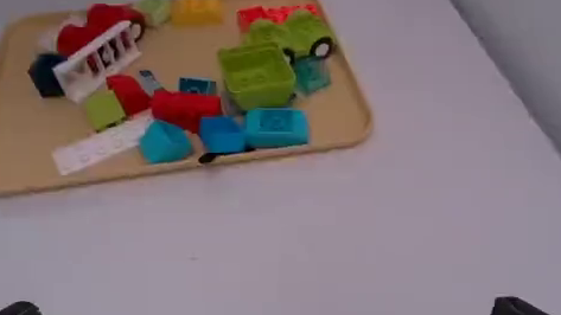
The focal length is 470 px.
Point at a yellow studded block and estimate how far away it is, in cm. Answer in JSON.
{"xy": [192, 11], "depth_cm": 55.1}
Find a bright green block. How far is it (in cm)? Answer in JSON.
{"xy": [102, 105], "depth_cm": 44.2}
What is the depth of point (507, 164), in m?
0.432
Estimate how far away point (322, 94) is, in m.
0.484
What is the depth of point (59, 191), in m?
0.408
